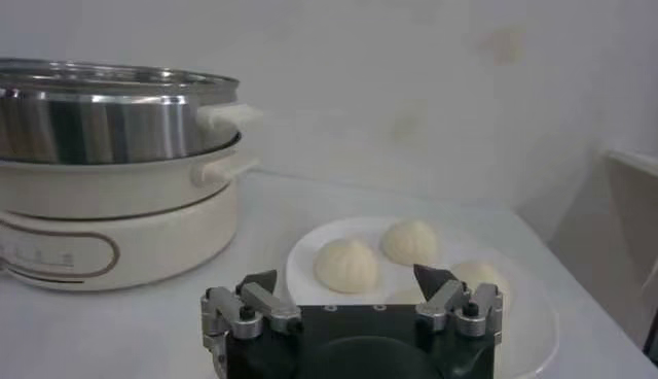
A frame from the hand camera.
Operator: Say whether the point at (41, 294) sits closer to the lens than the point at (469, 214) does. Reply YES or NO.
Robot: YES
Operator: Say whether the point at (439, 263) sits closer to the lens than the point at (424, 64) does. Reply YES or NO.
Robot: YES
Operator: If you stretched a string from the point at (439, 263) straight to the point at (146, 27), how long would it be?
Robot: Best guess: 745 millimetres.
Operator: I want to know how far the point at (323, 92) is from the camera.
Robot: I'd say 701 millimetres.
Operator: The point at (399, 157) — depth?
Robot: Somewhere near 721 millimetres.
Operator: Need depth of the point at (146, 27) from the camera.
Robot: About 710 millimetres.
